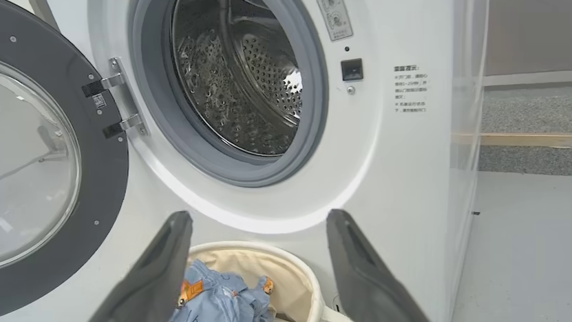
How far away from the viewer does the point at (91, 185) sit?
(A) 21.2 inches
(B) 14.6 inches
A
Let me check the distance from the point at (75, 216) to the point at (91, 185).
(A) 2.3 inches
(B) 4.0 inches
(C) 6.9 inches
(D) 1.3 inches
A
From the camera's point of view, is the point at (168, 75) more than 30 inches away?
(A) No
(B) Yes
A
